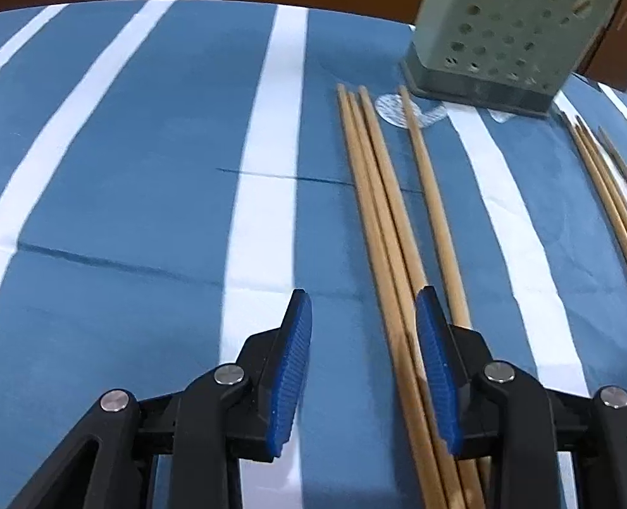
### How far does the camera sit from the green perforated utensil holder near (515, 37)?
It's roughly 8.3 in from the lens.

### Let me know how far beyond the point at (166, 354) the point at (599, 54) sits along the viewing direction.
44.3 in behind.

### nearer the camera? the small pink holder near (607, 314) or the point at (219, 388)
I can't tell, because I don't see any small pink holder.

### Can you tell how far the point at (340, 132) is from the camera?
Roughly 8.7 in from the viewpoint.

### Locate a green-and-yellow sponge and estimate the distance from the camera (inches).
The camera can't see the green-and-yellow sponge from here.

